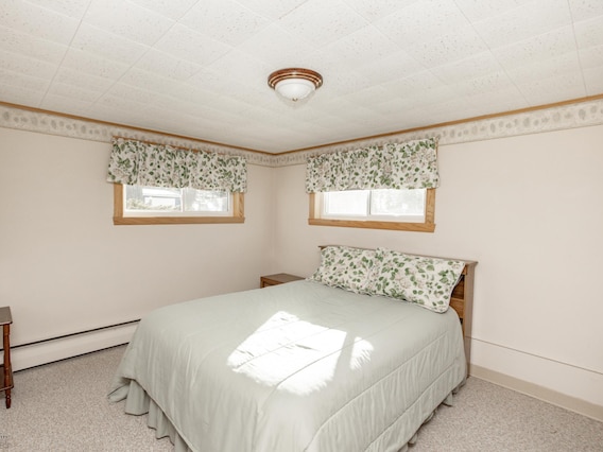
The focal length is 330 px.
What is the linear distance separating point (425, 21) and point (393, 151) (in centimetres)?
191

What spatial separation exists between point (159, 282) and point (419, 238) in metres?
2.77

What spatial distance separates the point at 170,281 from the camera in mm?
3589

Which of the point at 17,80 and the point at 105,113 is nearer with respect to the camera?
the point at 17,80

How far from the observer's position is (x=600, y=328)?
2.36 metres

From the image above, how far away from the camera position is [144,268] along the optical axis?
133 inches

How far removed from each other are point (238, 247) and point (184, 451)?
2.68 m

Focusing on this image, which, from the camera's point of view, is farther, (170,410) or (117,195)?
(117,195)

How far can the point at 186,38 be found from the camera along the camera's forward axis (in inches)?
61.7

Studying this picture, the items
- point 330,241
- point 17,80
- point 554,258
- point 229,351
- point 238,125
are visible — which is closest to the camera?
point 229,351

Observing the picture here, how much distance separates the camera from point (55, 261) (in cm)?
281

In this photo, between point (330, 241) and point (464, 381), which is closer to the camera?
point (464, 381)

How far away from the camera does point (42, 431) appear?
1944mm

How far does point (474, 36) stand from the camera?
1.57m

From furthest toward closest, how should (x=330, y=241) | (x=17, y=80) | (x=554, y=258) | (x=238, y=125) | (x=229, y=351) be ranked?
(x=330, y=241) → (x=238, y=125) → (x=554, y=258) → (x=17, y=80) → (x=229, y=351)

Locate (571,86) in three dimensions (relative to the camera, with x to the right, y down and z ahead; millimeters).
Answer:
(1720, -891, 2162)

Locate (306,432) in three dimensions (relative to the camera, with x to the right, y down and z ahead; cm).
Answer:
(2, 80, 126)

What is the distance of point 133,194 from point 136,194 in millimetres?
32

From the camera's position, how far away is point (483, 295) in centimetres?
286

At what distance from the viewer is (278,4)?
4.33ft

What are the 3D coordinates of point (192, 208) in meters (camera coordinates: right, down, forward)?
(-1.31, -0.21, 3.84)

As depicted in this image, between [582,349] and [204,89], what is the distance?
325 cm

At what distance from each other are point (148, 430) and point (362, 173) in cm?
293
